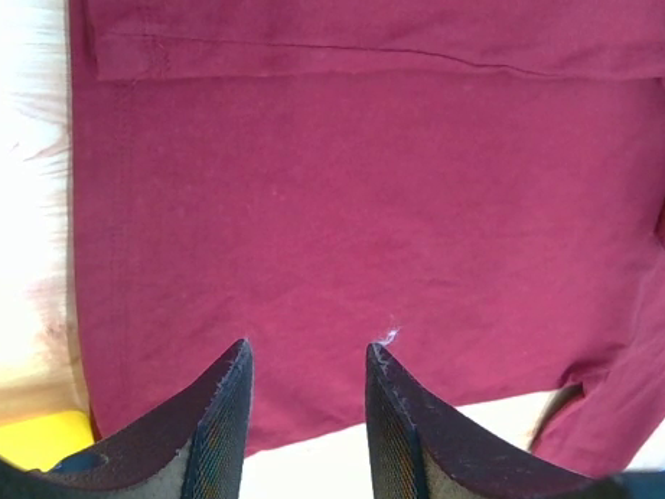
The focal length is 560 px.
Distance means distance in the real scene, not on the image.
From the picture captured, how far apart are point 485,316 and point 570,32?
18.2 cm

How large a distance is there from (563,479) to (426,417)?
3.0 centimetres

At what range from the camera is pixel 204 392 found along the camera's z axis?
10.2cm

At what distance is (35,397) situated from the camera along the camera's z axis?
267 millimetres

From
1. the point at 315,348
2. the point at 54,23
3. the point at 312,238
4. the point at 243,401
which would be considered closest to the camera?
the point at 243,401

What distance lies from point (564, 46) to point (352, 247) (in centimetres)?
16.3

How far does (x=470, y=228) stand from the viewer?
0.348 metres

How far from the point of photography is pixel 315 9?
252 millimetres

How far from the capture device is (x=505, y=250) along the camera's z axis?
371mm

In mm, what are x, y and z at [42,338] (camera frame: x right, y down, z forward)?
(-136, 42, 257)

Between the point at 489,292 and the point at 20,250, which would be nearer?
the point at 20,250

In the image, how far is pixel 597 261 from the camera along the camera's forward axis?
420 mm

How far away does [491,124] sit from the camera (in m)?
0.322

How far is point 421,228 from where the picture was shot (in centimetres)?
33.1

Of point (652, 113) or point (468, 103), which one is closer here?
point (468, 103)

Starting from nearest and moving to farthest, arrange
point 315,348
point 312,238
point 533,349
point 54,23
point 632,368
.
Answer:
1. point 54,23
2. point 312,238
3. point 315,348
4. point 533,349
5. point 632,368

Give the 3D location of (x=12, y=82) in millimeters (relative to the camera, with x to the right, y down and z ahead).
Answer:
(-122, -64, 212)

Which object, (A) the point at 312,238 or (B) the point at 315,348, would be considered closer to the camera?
(A) the point at 312,238

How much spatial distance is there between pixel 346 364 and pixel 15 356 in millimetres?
186

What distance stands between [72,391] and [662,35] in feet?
1.288

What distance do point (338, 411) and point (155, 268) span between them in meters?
0.163

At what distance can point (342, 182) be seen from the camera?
295 millimetres

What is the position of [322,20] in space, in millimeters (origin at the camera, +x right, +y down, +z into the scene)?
(-5, -102, 255)
